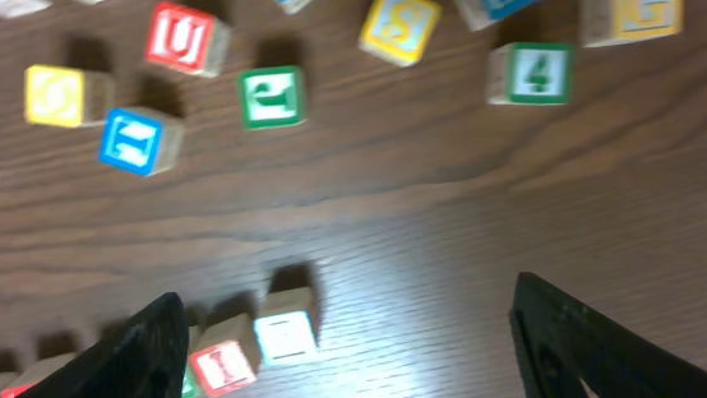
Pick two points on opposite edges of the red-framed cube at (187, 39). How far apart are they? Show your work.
Actual span ≈ 3.2 cm
Edge pixels: (178, 71), (197, 10)
Apparent span = sqrt((197 - 178)^2 + (71 - 10)^2) = 64 px
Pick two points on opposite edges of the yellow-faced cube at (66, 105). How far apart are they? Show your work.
Actual span ≈ 3.2 cm
Edge pixels: (64, 127), (71, 68)
Apparent span = sqrt((71 - 64)^2 + (127 - 68)^2) = 59 px
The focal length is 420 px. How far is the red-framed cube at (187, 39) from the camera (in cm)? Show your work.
Depth = focal length * actual span / apparent span = 420 * 3.2 / 64 = 21.0 cm
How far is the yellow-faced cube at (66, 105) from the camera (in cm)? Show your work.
Depth = focal length * actual span / apparent span = 420 * 3.2 / 59 = 22.8 cm
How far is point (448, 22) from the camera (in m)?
0.234
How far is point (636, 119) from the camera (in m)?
0.236
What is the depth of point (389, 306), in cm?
26.0
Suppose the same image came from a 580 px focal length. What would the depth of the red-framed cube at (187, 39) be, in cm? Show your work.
Depth = focal length * actual span / apparent span = 580 * 3.2 / 64 = 29.0 cm
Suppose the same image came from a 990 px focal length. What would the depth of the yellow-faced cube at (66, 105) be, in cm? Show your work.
Depth = focal length * actual span / apparent span = 990 * 3.2 / 59 = 53.7 cm
